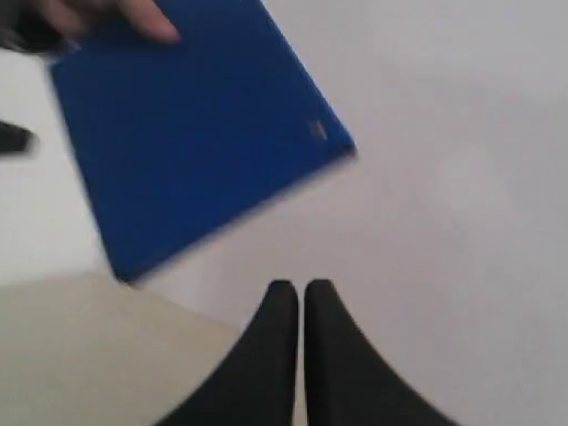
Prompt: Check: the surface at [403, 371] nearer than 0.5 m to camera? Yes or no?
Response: No.

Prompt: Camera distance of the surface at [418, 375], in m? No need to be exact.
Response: It's about 0.76 m away.

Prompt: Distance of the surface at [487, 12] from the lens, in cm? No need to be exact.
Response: It's 66 cm away.

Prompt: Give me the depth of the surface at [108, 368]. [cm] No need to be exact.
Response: The camera is 81 cm from the surface at [108, 368].

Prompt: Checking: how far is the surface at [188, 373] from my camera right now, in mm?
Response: Depth: 814 mm.

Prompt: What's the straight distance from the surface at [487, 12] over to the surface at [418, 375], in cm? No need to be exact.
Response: Straight line: 49 cm.

